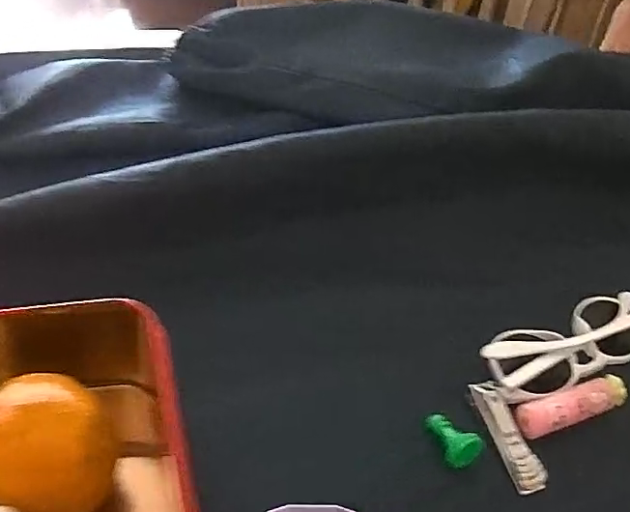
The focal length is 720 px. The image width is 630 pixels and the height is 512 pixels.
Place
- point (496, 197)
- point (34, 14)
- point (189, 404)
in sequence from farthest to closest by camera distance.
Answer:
point (34, 14)
point (496, 197)
point (189, 404)

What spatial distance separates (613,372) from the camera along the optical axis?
350 mm

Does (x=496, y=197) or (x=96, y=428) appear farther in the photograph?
(x=496, y=197)

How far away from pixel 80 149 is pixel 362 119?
170mm

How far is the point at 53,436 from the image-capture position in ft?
0.712

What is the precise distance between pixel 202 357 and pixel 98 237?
0.078 meters

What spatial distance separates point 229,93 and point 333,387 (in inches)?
8.70

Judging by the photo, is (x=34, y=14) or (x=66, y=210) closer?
(x=66, y=210)

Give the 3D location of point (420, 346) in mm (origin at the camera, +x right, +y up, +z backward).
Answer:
(50, -42, -342)

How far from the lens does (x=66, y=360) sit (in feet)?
0.876

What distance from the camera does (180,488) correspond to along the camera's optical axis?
20.7cm

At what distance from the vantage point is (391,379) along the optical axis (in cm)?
32.5

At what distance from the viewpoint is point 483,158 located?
0.401 m

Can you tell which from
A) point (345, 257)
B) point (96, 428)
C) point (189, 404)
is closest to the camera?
point (96, 428)

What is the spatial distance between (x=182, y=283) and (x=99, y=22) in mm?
2122

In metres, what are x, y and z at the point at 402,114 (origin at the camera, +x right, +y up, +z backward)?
(0.054, 0.089, -0.447)

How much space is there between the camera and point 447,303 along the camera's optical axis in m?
0.364

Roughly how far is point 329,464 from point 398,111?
0.789 ft

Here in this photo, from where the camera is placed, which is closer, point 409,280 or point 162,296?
point 162,296

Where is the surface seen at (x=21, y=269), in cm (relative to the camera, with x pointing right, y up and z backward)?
(-13.8, -0.3, -32.4)

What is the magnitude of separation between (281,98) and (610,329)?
0.785 feet

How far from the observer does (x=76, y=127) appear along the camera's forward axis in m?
0.408

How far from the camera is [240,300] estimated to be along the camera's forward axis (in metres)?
0.345
